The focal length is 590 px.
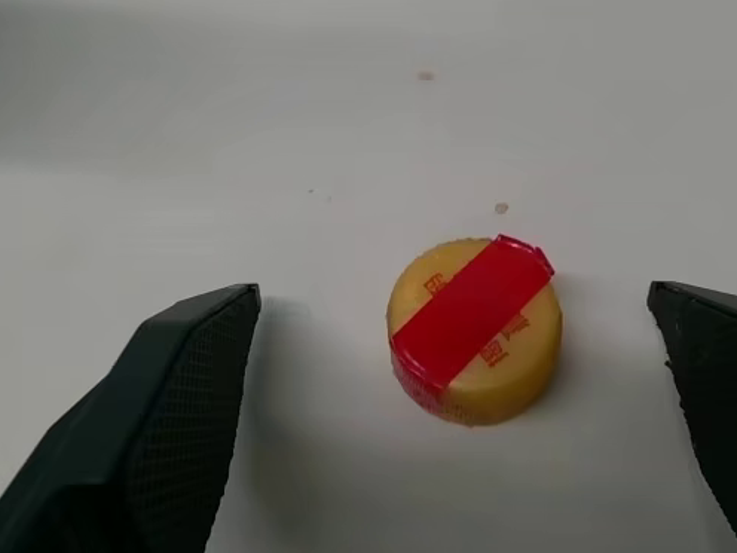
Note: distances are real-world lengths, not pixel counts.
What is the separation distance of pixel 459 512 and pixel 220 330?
46 millimetres

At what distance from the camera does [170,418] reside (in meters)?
0.067

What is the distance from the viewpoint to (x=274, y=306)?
109mm

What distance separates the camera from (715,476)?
0.263 ft

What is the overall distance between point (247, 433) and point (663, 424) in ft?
0.223

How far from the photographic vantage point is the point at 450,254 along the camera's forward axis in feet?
0.308

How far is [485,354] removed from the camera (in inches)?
3.42

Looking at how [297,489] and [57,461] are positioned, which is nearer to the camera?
[57,461]

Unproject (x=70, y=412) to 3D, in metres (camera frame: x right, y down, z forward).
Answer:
(-0.032, 0.015, 0.065)

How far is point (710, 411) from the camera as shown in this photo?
8.1cm

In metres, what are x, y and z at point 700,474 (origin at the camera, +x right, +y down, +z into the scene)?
(0.051, 0.030, 0.088)

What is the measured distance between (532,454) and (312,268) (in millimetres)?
51

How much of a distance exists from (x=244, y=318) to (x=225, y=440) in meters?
0.017

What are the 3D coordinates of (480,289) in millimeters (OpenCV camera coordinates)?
(17, 2, 91)

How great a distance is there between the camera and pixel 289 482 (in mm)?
95

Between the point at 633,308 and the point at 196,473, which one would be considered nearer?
the point at 196,473

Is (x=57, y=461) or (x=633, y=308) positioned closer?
(x=57, y=461)

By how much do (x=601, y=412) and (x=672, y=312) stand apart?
21 mm

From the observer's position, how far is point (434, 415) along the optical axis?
9.8 centimetres

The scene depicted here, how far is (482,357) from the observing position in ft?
0.284
